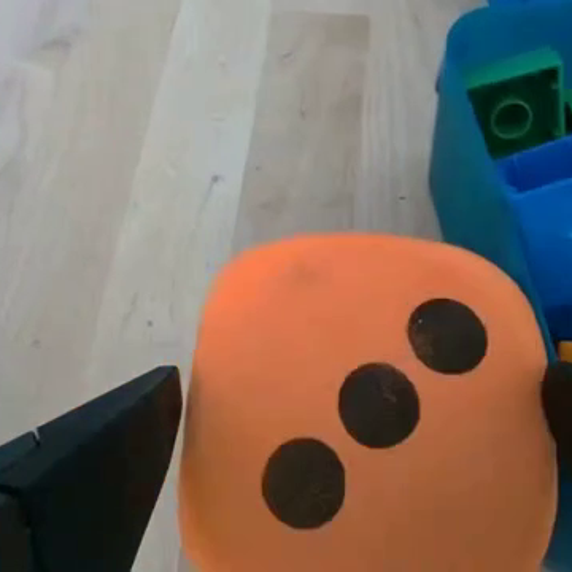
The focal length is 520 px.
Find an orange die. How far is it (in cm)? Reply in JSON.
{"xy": [215, 366], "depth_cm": 10.6}
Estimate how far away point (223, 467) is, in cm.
9.9
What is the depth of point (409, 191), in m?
0.214
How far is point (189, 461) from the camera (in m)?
0.101
